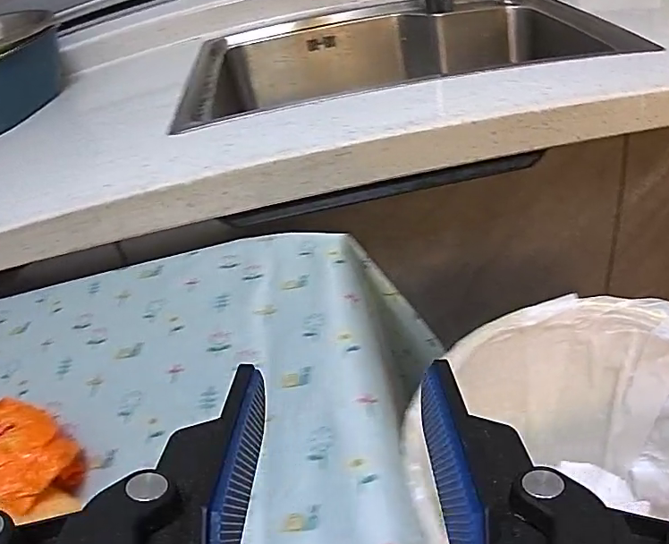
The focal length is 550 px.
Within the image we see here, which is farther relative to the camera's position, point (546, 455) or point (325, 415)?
point (546, 455)

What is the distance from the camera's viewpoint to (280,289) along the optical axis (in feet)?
1.369

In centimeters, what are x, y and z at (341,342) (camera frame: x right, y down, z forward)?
(0.4, 4.6, 36.1)

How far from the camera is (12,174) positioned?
21.88 inches

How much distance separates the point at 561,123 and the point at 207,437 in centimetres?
45.5

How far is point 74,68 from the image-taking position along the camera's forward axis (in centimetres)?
89.1

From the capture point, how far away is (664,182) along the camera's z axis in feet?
1.742

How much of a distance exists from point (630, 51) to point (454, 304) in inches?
14.27

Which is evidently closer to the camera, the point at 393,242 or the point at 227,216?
the point at 227,216

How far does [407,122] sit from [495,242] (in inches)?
6.47

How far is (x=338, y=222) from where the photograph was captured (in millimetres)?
503

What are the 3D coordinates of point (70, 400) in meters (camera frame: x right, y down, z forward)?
(-0.189, 0.094, 0.359)

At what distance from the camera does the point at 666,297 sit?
64.5 cm

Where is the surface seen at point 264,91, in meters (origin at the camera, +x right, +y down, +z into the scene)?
(-0.118, -0.300, 0.889)

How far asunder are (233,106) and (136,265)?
392 mm

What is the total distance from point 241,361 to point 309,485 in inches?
4.37

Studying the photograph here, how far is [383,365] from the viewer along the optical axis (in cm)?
35.7

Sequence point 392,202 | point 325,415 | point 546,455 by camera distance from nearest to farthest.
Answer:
point 325,415 → point 546,455 → point 392,202

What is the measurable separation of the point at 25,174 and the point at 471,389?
1.677 ft

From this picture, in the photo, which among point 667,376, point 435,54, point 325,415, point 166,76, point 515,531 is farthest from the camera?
point 435,54

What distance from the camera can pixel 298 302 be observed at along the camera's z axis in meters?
0.402

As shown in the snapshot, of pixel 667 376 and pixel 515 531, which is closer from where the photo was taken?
pixel 515 531

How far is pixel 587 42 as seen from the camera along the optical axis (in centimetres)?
64.3
